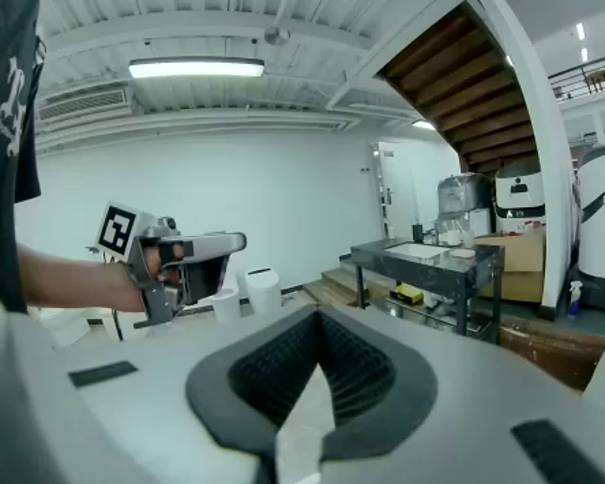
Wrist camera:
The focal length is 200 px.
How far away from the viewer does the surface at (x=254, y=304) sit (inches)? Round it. 99 inches
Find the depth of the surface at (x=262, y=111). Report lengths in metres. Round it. 2.35 metres
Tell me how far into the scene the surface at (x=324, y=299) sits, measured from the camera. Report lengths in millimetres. 2595 millimetres
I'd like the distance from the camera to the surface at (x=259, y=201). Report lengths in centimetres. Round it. 294 centimetres
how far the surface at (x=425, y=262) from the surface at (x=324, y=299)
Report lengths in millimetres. 1727 millimetres
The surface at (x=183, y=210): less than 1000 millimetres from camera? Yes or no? No
